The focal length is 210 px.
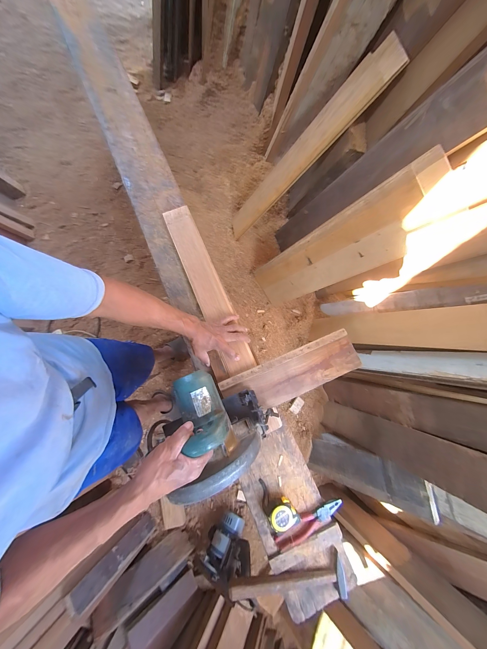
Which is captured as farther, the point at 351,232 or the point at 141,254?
the point at 141,254

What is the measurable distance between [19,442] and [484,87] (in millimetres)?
913

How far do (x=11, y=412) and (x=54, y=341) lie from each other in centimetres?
29.5

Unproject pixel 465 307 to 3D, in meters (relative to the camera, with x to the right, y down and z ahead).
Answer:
(0.522, -0.041, 0.503)

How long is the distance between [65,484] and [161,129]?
5.916 ft

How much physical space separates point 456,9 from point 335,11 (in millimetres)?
289

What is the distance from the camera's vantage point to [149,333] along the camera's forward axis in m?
1.268

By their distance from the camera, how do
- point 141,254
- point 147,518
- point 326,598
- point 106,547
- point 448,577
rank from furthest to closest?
1. point 141,254
2. point 147,518
3. point 106,547
4. point 448,577
5. point 326,598

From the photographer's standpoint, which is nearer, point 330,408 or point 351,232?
point 351,232

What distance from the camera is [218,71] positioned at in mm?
1206

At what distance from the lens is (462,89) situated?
1.327ft

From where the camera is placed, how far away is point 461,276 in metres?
0.537

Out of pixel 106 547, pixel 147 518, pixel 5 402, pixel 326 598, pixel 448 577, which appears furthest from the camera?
pixel 147 518

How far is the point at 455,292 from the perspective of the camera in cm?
56.3

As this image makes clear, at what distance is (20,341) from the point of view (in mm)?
273

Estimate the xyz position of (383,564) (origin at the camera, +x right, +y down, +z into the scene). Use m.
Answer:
(0.440, 0.754, 0.673)

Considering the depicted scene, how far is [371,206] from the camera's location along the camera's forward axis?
0.574 metres

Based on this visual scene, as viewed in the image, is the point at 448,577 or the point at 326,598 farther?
the point at 448,577

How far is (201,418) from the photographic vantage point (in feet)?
1.434

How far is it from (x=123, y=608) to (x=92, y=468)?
2.691 ft

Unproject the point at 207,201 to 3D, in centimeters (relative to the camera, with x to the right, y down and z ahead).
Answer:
(-18.0, -61.1, 106.0)

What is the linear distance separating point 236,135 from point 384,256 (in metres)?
1.113

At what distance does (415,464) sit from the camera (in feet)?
1.937
